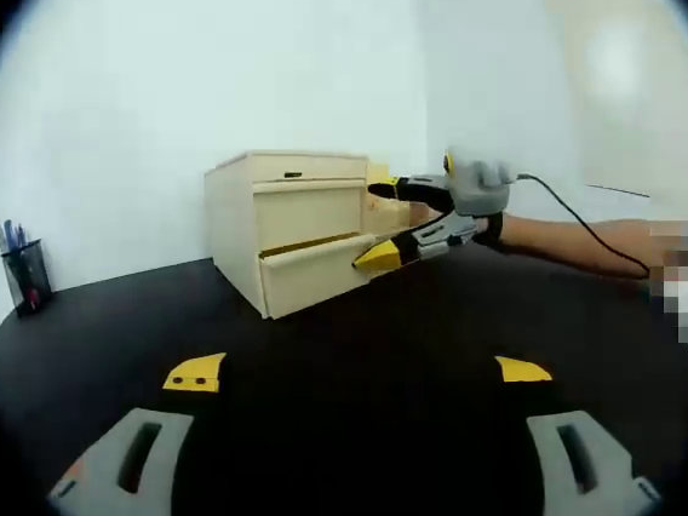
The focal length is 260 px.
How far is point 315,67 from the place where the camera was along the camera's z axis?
18.15 inches

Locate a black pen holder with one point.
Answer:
(24, 274)

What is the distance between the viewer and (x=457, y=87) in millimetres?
655

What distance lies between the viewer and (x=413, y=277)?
1.014 ft

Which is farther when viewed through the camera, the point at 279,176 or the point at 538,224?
the point at 538,224

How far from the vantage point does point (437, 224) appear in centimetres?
25.2

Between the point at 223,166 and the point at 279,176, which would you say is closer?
the point at 279,176

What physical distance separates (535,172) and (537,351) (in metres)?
0.68

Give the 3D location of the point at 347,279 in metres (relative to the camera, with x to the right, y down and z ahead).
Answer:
(0.003, 0.023, 0.277)

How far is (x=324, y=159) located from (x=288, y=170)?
0.130ft

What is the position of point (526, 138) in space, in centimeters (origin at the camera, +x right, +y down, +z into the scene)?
(54.0, -35.0, 55.6)

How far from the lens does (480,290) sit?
0.26 metres

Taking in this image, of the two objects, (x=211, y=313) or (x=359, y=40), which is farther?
(x=359, y=40)

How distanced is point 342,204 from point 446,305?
0.15m

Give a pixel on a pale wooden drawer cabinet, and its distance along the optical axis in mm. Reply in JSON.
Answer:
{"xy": [287, 202], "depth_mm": 216}

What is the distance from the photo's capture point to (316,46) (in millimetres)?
444

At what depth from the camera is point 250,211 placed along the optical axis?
7.80 inches

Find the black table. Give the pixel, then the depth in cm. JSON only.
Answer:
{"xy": [365, 319], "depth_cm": 22.1}

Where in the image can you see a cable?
(583, 224)

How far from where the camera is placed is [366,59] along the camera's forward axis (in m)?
0.54

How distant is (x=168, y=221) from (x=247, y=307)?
0.26m
